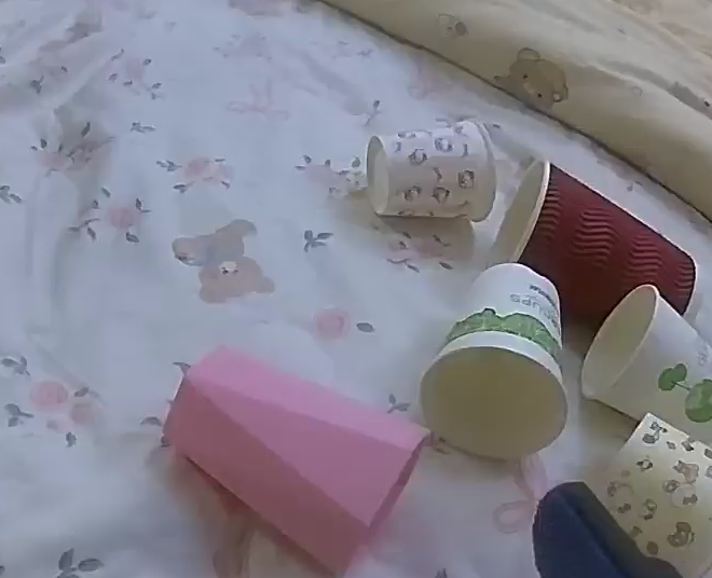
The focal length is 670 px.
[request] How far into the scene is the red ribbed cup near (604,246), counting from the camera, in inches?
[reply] It's roughly 15 in from the lens.
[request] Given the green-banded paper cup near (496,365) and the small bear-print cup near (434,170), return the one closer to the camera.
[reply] the green-banded paper cup
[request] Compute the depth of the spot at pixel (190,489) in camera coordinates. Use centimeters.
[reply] About 27 cm.
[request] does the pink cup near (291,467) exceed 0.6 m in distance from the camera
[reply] No.
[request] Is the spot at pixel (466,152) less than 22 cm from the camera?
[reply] No.
